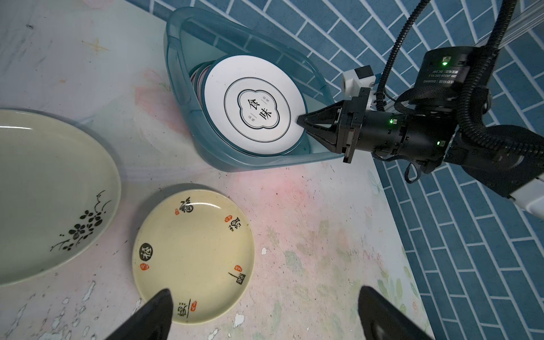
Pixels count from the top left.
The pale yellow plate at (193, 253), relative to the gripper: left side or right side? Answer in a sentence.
To center on the pale yellow plate at (193, 253), the arm must translate left.
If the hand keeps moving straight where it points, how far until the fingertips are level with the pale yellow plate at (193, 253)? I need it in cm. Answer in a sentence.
The forward offset of the pale yellow plate at (193, 253) from the gripper's fingertips along the gripper's pointing direction is 12.1 cm.
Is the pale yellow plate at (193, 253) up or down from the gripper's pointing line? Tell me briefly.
Go down.
